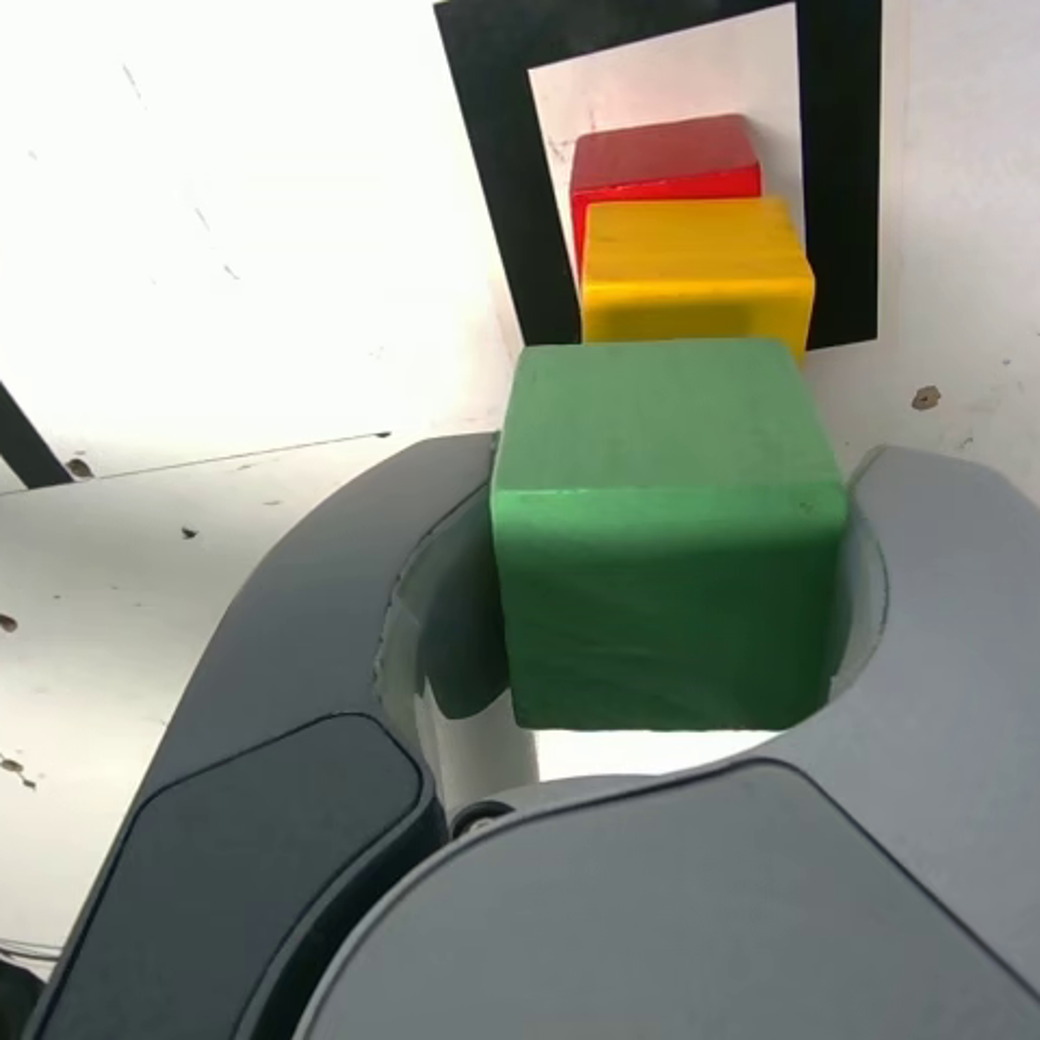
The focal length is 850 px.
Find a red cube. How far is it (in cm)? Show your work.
Position in the image: (692, 157)
Edges: (570, 203), (759, 177)
Apparent size = sqrt((759 - 570)**2 + (203 - 177)**2) = 191 px
Real size ~ 3.9 cm
Depth = focal length * real size / apparent size = 850 * 3.9 / 191 = 17.4 cm
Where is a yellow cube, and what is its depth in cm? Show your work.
Position in the image: (707, 269)
Edges: (585, 260), (814, 281)
Apparent size = sqrt((814 - 585)**2 + (281 - 260)**2) = 230 px
Real size ~ 4.0 cm
Depth = focal length * real size / apparent size = 850 * 4.0 / 230 = 14.8 cm
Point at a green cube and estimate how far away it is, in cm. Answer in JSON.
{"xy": [668, 499], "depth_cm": 9.2}
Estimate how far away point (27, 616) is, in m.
0.347
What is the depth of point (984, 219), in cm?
21.1
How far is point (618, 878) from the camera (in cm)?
5.7
